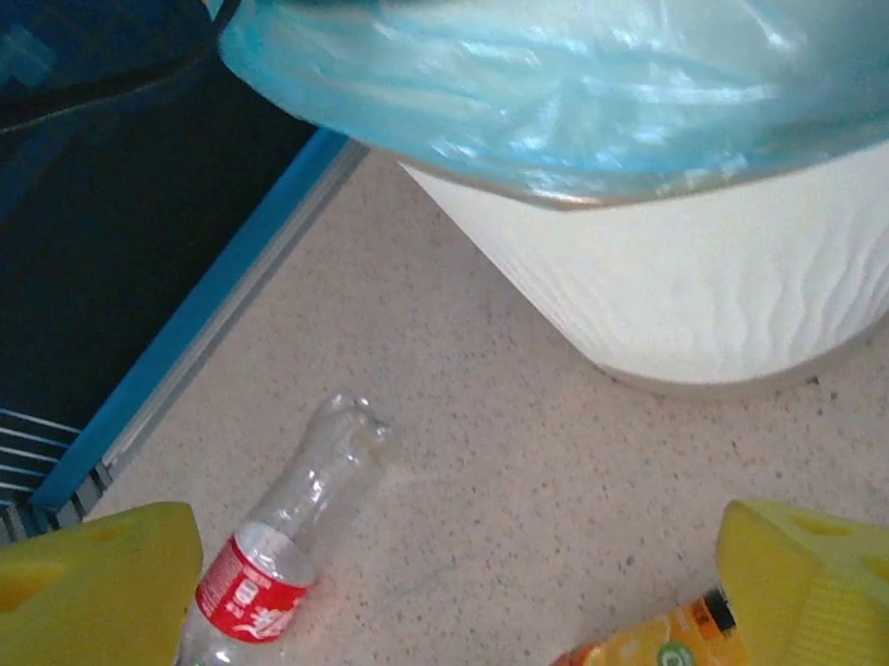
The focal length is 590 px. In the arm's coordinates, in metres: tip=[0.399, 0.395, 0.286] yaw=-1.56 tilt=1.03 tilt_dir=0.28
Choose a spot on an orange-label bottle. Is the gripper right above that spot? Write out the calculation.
Orange-label bottle: at (696, 635)
Where the gripper would land: (668, 606)
Offset right in the picture ≈ 0.016 m
Offset up in the picture ≈ -0.013 m
Picture right, in the arm's axes = (cos(yaw), sin(yaw)) = (cos(-1.56), sin(-1.56)) = (0.011, -1.000)
Picture up, in the arm's axes = (-sin(yaw), cos(yaw)) = (1.000, 0.011)
Move = offset right × picture right + offset up × picture up = 0.016 × (0.011, -1.000) + (-0.013) × (1.000, 0.011) = (-0.013, -0.016) m
Goal = tip + move = (0.399, 0.395) + (-0.013, -0.016) = (0.386, 0.379) m
Length of the move = √((-0.013)² + (-0.016)²) = 0.021 m
Lined up (within 0.02 m)? 0.021 ≥ 0.02, so no
